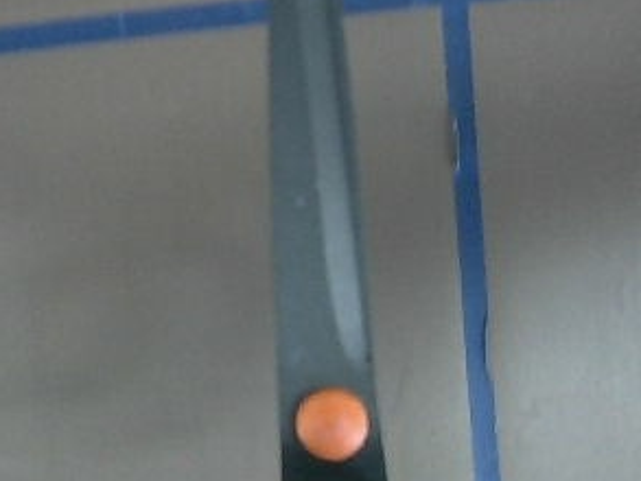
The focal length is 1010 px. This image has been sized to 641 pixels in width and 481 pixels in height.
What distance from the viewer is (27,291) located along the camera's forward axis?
1.257 ft

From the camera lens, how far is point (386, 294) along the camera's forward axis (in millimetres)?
392

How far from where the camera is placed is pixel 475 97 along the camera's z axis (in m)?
0.39

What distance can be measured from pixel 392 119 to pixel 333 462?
0.26 m

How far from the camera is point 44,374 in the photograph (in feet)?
1.27

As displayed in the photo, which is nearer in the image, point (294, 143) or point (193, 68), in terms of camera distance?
point (294, 143)

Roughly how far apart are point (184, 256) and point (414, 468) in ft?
0.40

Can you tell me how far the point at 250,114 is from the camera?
38.3 centimetres

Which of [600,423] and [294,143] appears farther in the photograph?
[600,423]

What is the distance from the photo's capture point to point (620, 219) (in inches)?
15.61

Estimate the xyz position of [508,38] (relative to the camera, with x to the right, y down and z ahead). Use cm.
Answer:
(6.9, -7.5, 38.8)

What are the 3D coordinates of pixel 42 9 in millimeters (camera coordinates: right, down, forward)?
(-103, -86, 375)

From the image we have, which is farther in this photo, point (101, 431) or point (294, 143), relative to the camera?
point (101, 431)

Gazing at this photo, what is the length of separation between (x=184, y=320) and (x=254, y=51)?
10.5 centimetres

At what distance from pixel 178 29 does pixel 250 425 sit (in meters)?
0.15

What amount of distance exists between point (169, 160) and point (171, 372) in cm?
8.2

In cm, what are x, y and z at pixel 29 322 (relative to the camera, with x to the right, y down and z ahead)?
(-11.3, 3.2, 38.4)

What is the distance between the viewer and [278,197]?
5.83 inches

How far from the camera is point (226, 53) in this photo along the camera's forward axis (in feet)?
1.25

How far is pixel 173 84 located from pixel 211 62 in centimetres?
1.6

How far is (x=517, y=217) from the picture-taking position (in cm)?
39.4
